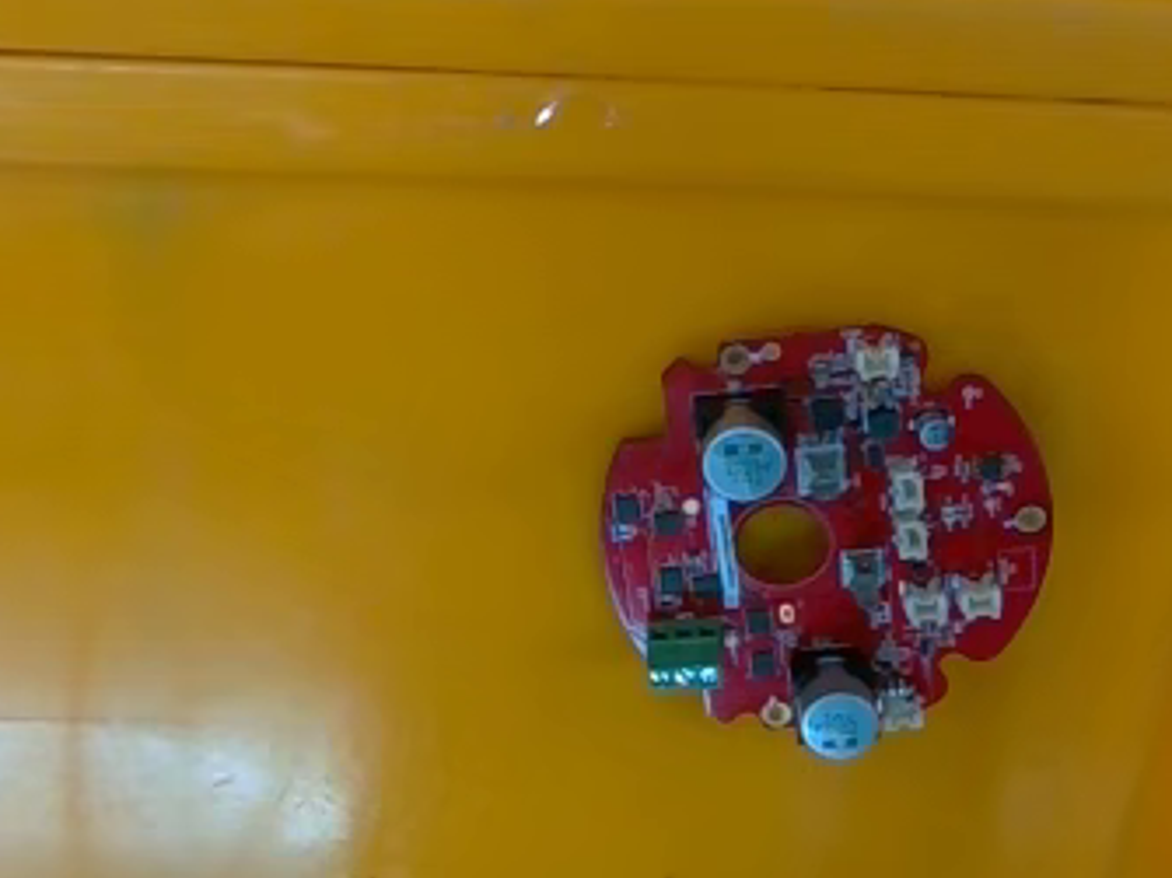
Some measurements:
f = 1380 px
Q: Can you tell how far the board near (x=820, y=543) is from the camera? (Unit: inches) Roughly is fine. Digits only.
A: 11
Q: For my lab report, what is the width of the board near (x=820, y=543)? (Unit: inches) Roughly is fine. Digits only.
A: 4
